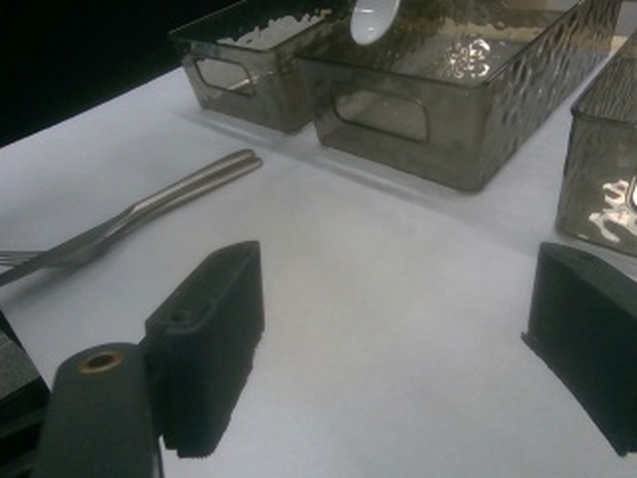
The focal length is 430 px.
Input: Find the distance between the fork at 124,224 and the camera. Round it. Say it as you would aloud.
Output: thirteen inches
Input: Work out whether the surface at 148,168 or the surface at 576,106 is the more distant one.
Output: the surface at 148,168
Input: Could you estimate how far the surface at 225,144 is from the camera? Round it. Say it as you would aloud.
Output: sixteen inches
Input: Depth reading at the surface at 578,82? Round it. Say it as you would aloud.
Output: fourteen inches
